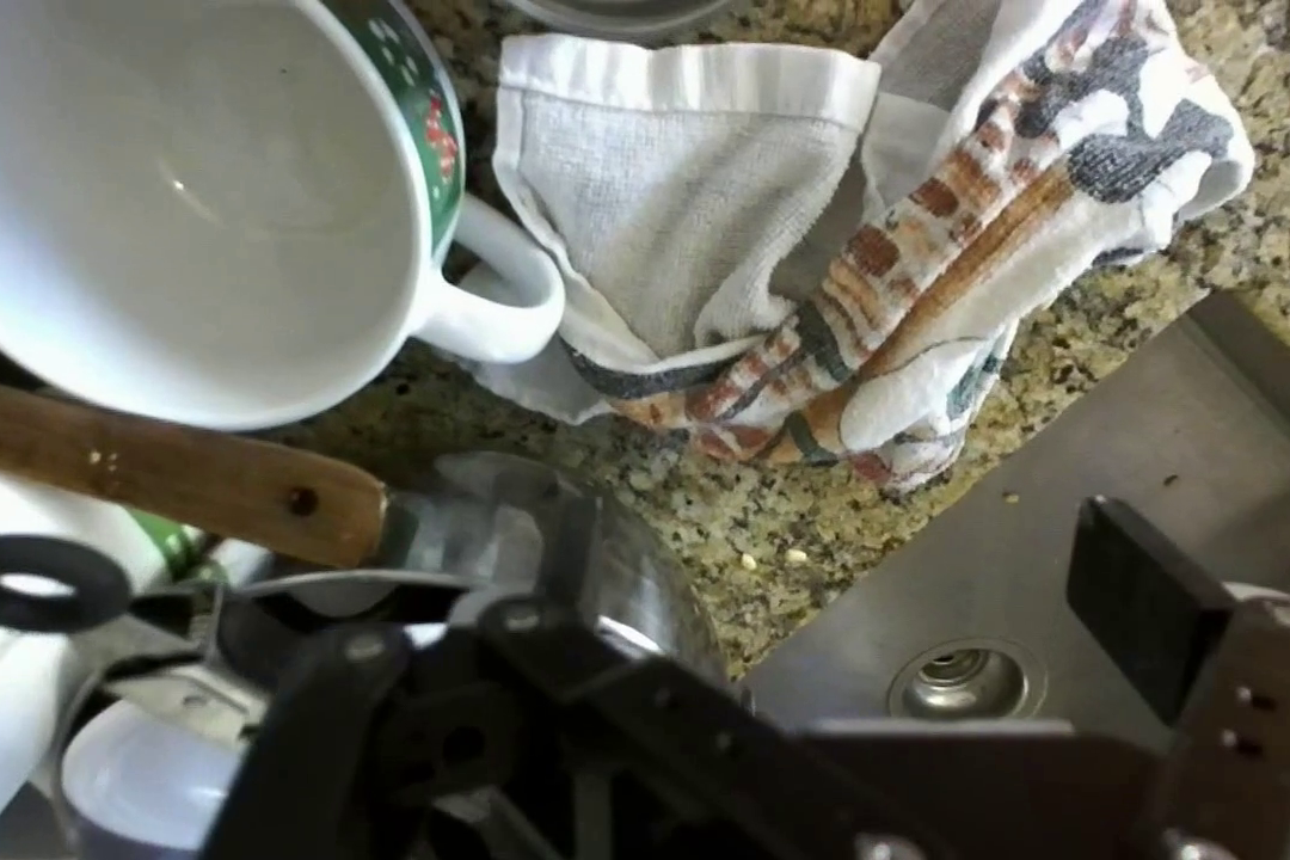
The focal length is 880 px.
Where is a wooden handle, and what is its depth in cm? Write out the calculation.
Location: (136, 460)
Opposite edges: (130, 508), (155, 419)
Span in the image = √((155 - 130)² + (508 - 419)²) = 92 px
Actual span ≈ 2.2 cm
Distance = focal length · actual span / span in the image = 880 · 2.2 / 92 = 21.0 cm
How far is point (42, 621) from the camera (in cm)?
13.2
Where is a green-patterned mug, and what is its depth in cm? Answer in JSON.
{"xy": [207, 214], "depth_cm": 26.3}
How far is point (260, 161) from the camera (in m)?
0.265
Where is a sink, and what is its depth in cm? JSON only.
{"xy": [1007, 563], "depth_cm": 57.8}
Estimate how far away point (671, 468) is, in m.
0.342
